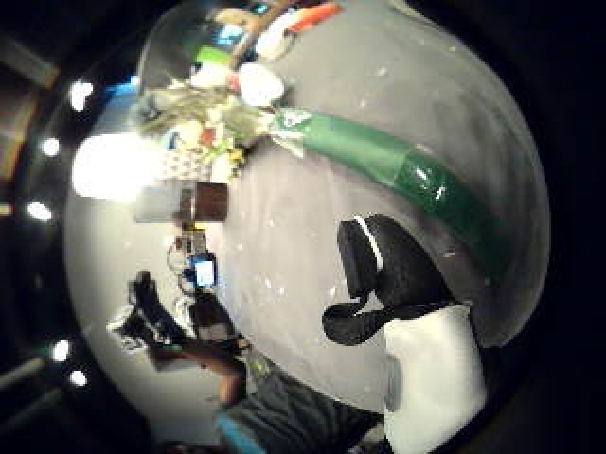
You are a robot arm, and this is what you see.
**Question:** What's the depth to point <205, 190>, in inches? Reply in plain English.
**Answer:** From the viewpoint of this photo, point <205, 190> is 12.1 inches away.

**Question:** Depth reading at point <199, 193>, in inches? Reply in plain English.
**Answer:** Point <199, 193> sits 11.8 inches from the camera.

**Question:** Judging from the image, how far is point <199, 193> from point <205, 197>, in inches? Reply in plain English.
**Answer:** Straight-line distance, point <199, 193> to point <205, 197>: 0.6 inches.

